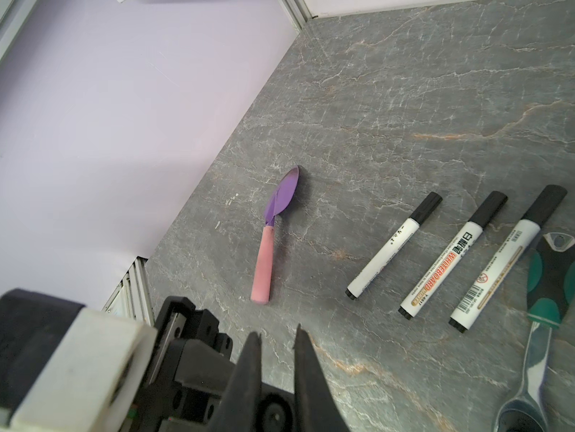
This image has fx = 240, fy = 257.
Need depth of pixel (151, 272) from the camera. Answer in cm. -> roughly 55.5 centimetres
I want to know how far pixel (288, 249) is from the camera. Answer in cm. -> roughly 34.9 centimetres
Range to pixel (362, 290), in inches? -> roughly 10.6 inches
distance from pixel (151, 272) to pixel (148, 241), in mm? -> roughly 93 millimetres
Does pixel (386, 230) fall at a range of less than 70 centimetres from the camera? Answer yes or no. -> yes
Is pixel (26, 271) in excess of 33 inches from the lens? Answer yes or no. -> no
